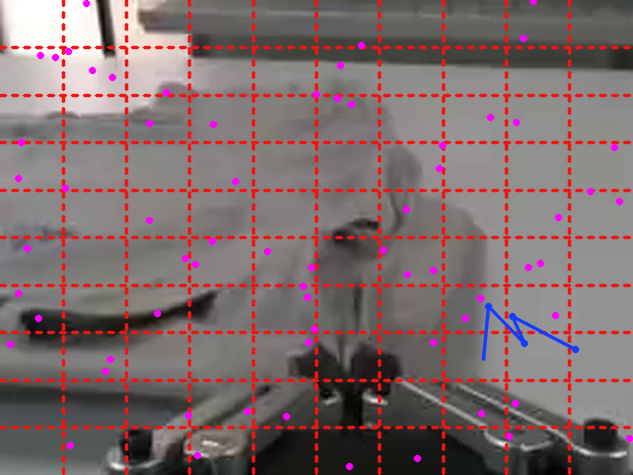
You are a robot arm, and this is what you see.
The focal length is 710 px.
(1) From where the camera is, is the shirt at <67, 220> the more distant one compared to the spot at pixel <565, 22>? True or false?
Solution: false
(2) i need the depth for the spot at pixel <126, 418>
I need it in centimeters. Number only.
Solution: 25.8
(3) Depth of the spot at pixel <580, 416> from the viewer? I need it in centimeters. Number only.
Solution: 25.4
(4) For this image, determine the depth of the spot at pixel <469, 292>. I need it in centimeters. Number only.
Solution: 32.7
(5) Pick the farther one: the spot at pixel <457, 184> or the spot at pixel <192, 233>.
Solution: spot at pixel <457, 184>
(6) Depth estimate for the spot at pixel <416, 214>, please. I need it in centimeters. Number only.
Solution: 36.4
